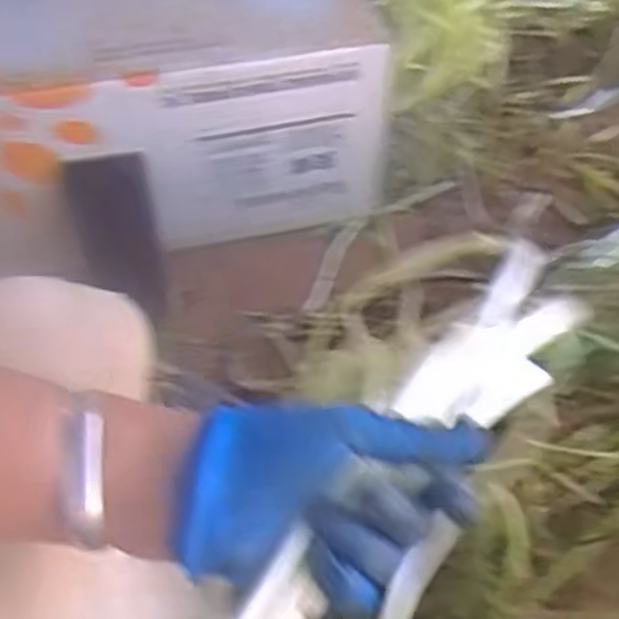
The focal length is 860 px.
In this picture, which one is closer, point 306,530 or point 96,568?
point 306,530

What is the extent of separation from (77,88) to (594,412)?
50.0 cm

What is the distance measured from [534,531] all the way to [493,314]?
0.286m

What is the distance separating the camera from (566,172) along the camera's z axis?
104.5 centimetres

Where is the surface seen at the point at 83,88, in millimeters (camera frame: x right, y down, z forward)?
(-196, -191, 742)

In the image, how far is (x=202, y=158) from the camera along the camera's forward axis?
84.8 centimetres

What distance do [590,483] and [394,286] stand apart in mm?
326

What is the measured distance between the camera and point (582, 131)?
110.1 cm

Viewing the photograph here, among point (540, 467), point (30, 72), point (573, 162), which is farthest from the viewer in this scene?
point (573, 162)

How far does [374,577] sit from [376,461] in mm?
43

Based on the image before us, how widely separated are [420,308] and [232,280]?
0.203m

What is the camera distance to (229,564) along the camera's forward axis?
1.039 feet

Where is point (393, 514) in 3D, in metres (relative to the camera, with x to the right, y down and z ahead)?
(0.030, 0.073, 0.309)

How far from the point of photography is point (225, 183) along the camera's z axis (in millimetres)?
882

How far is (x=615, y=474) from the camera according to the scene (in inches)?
23.58

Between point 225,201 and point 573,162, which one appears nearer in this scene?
point 225,201

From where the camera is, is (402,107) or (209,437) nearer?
(209,437)

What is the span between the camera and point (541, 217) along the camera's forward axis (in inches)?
39.50

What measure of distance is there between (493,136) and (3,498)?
0.875m

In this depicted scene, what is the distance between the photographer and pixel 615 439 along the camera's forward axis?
0.613 metres

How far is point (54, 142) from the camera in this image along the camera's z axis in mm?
778

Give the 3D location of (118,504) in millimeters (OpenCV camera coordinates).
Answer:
(-70, 71, 317)

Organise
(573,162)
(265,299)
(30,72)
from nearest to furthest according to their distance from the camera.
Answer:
(30,72), (265,299), (573,162)
